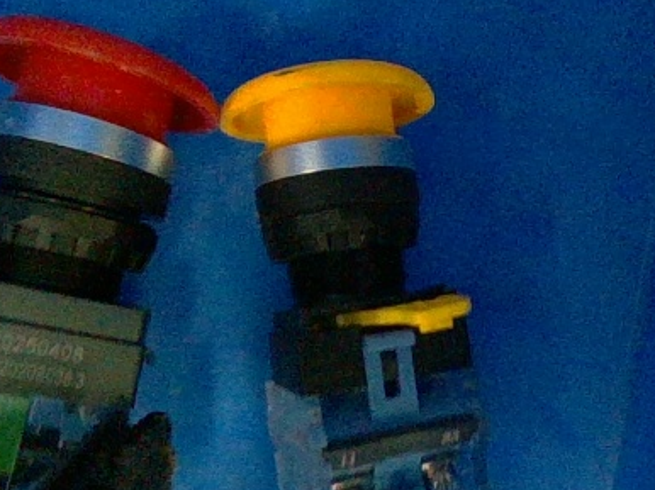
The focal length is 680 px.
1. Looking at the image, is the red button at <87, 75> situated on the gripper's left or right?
Left
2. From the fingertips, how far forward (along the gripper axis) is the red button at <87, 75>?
1.5 inches
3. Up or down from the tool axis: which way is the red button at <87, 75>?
Up
